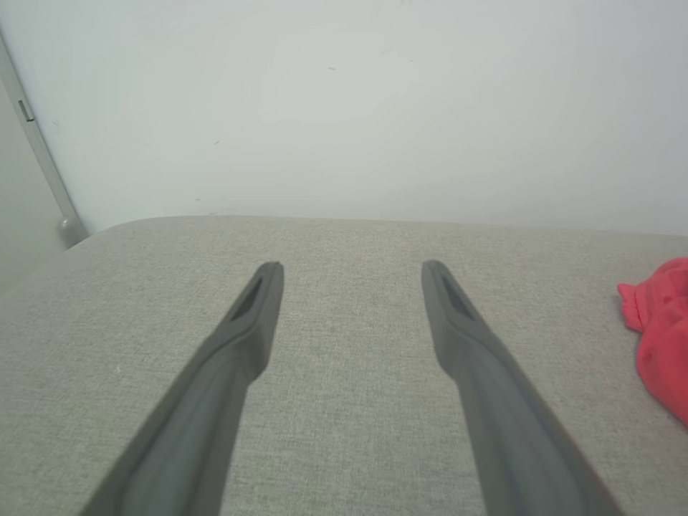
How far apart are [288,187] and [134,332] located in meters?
0.422

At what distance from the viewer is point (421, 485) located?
6.98 inches

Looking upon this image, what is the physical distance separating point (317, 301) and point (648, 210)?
0.639m

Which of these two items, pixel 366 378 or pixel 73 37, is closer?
pixel 366 378

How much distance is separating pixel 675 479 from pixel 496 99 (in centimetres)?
51.2

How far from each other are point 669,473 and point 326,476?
18.4cm

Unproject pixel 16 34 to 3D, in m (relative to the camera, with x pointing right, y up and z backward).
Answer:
(-0.542, 0.369, -0.561)

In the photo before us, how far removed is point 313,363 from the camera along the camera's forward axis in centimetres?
24.4

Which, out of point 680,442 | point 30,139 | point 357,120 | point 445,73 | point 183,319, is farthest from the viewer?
point 30,139

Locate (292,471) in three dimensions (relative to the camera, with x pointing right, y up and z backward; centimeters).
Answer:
(-2.7, -11.2, -18.7)

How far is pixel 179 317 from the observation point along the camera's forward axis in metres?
0.289

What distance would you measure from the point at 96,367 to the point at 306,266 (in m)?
0.179

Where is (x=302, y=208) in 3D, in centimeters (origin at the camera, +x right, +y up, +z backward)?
(-7.8, 9.5, -66.7)

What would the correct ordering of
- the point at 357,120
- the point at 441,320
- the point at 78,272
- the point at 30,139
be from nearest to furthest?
the point at 441,320 → the point at 78,272 → the point at 357,120 → the point at 30,139

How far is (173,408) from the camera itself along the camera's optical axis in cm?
6.2

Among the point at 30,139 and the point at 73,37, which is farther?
the point at 30,139

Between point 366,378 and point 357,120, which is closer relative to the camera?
point 366,378

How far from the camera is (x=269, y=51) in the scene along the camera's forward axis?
53.1 cm

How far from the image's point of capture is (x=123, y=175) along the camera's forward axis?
685 millimetres

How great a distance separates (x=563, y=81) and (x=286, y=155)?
459mm

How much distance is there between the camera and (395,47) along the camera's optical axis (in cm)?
50.5

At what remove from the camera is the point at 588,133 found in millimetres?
526

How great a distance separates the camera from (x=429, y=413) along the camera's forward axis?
0.683ft
